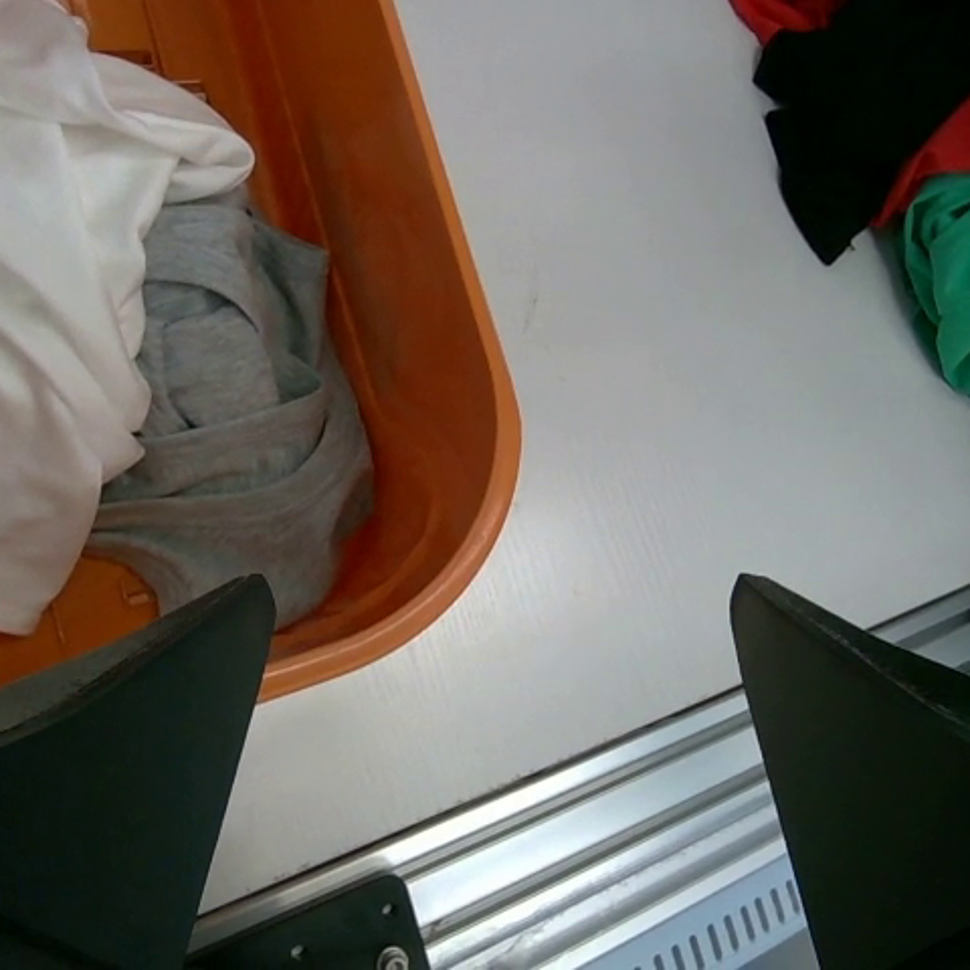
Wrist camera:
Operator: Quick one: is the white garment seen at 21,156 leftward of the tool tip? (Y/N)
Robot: Y.
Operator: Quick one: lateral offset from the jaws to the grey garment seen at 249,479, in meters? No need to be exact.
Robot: My estimate is 0.10m left.
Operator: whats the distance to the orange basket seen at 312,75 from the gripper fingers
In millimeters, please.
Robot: Distance is 255mm.
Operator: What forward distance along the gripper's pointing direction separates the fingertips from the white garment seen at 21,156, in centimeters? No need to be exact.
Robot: Roughly 16cm ahead of the tips.
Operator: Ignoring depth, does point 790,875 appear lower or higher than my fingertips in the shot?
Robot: In the shot, point 790,875 appears lower than the fingertips.
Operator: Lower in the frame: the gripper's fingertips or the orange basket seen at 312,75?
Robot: The gripper's fingertips are lower in the frame.
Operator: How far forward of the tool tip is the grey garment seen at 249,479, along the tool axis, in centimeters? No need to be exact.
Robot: That'd be 12cm.
